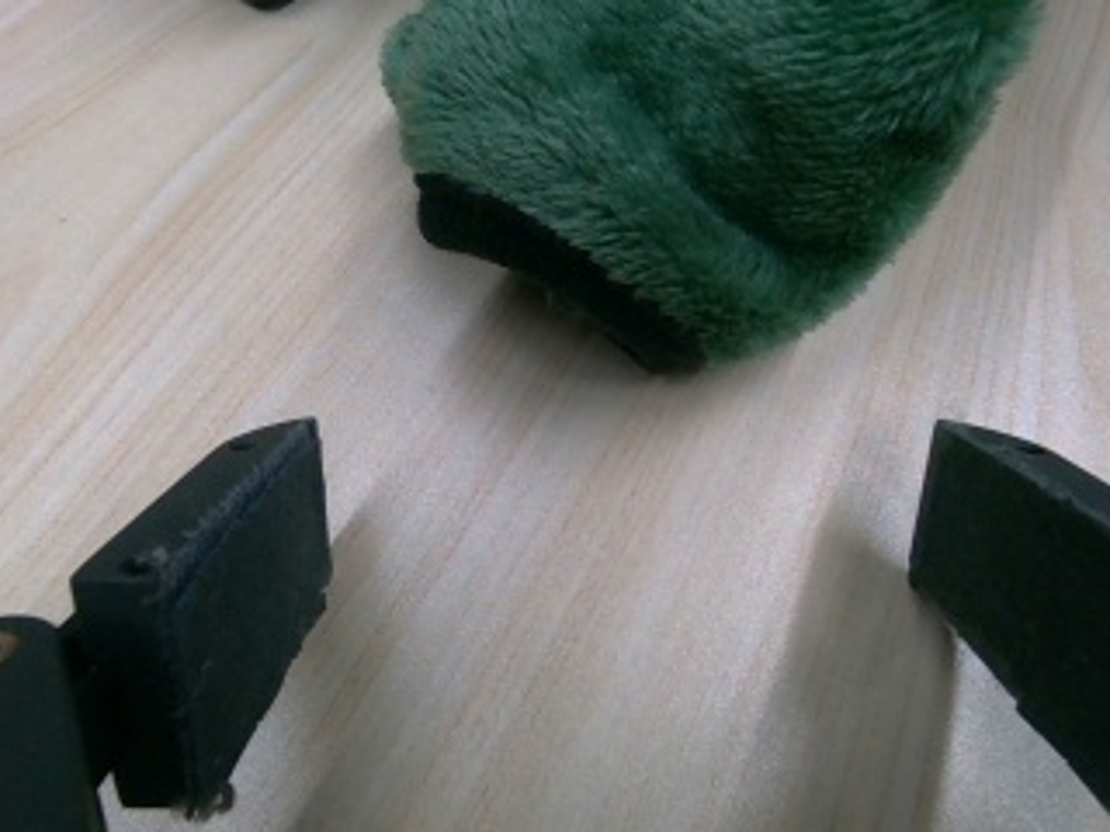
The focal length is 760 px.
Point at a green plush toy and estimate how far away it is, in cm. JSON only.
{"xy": [685, 154], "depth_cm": 8.7}
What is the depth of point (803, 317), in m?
0.10
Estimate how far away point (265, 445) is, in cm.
8.0
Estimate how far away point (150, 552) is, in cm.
6.1
